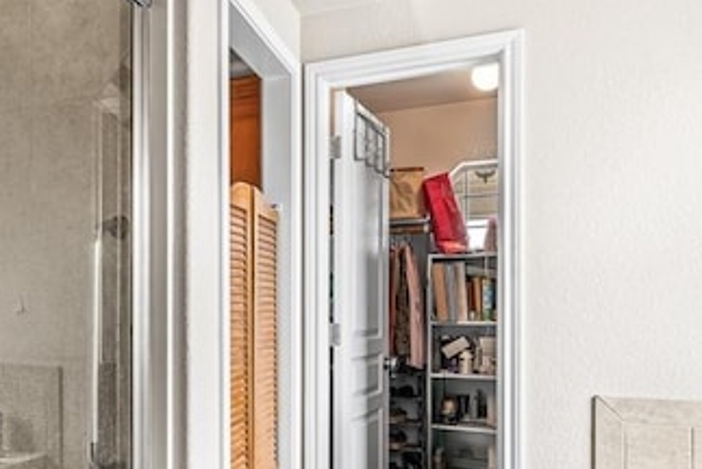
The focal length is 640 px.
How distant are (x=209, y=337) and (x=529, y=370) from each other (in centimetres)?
118

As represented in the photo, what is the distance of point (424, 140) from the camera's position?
4511 mm

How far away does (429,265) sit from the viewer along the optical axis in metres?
4.02

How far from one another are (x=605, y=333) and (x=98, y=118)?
5.62 feet

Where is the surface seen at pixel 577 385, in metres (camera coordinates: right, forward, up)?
(0.72, 2.24, -0.51)

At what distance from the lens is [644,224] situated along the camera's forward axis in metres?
2.26

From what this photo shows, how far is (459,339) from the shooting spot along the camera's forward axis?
162 inches

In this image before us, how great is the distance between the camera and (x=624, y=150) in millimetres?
2291

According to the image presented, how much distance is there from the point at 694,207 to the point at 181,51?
163 centimetres

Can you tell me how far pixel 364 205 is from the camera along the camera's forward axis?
9.26 feet

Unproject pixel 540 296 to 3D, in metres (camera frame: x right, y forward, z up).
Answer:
(0.61, 2.29, -0.22)

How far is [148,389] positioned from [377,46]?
62.8 inches

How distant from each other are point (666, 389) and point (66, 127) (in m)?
1.95

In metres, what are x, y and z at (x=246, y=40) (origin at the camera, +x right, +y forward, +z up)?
(-0.36, 2.16, 0.63)

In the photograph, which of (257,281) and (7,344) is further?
(257,281)

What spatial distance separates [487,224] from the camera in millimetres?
4109

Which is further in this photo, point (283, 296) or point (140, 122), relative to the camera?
point (283, 296)

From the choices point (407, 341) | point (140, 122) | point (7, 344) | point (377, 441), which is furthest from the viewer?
point (407, 341)

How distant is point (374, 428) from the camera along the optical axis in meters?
2.87

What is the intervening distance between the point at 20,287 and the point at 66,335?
16 centimetres

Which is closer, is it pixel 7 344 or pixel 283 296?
pixel 7 344

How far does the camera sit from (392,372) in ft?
12.9

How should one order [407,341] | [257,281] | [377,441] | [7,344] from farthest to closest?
1. [407,341]
2. [377,441]
3. [257,281]
4. [7,344]
